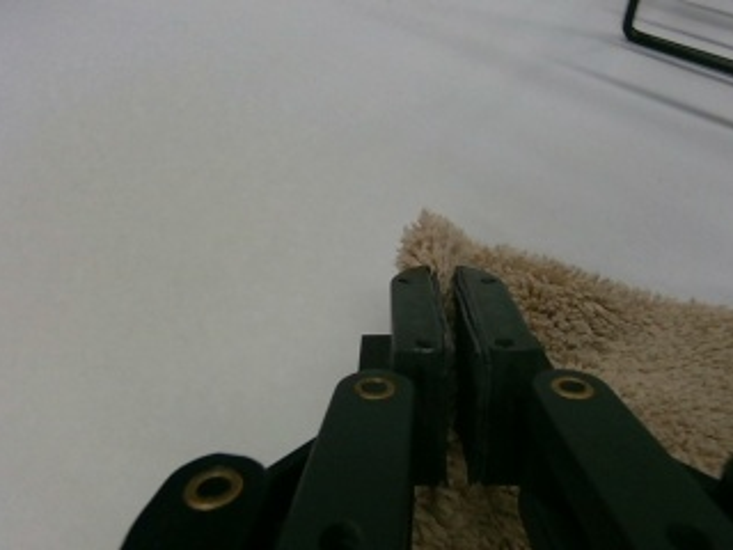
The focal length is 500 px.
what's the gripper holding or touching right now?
It looks to be at the corner of a fluffy tan cloth, but I can't tell for sure whether it's gripping it.
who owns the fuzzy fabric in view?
Can't tell who owns it from the photo.
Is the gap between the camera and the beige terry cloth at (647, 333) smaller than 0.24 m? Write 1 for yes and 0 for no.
1
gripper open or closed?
It's nearly closed, with just a narrow gap between the fingertips.
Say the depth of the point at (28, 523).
around 0.144 m
